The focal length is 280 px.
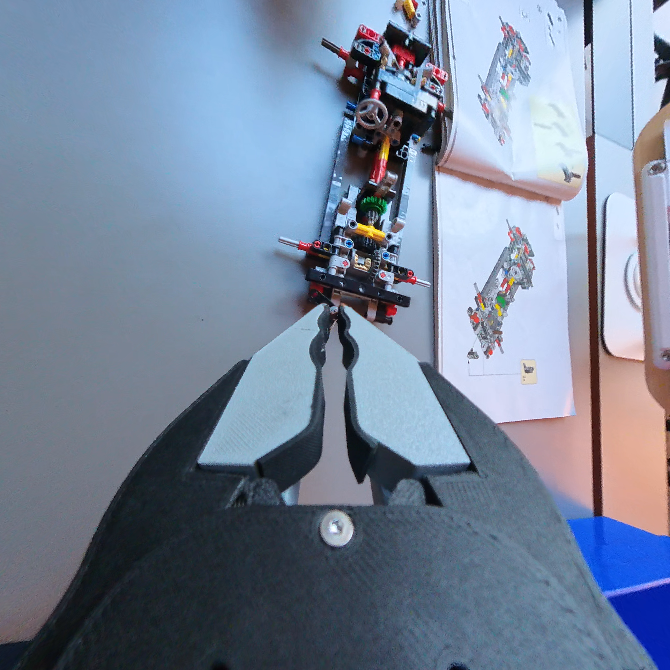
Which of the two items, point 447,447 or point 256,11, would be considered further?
point 256,11

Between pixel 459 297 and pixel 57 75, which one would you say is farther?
pixel 459 297

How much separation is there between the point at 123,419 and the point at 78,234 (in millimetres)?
121

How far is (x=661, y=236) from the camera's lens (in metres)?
0.287

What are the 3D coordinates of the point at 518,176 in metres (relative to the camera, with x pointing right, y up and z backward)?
(0.194, 0.168, -0.296)

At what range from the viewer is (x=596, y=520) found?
33.1 centimetres

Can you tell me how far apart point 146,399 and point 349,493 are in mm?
171

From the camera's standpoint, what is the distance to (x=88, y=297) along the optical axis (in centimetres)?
17.8

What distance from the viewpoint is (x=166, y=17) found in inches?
7.90

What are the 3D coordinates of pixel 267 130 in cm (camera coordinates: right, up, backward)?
(-5.4, 16.2, -22.3)

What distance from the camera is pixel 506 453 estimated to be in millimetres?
67

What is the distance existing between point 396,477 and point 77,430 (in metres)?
0.205

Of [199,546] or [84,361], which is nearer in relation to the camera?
[199,546]

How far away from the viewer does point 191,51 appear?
8.10 inches

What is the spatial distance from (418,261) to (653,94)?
545 millimetres

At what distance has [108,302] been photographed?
0.597 feet

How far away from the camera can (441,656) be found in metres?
0.037
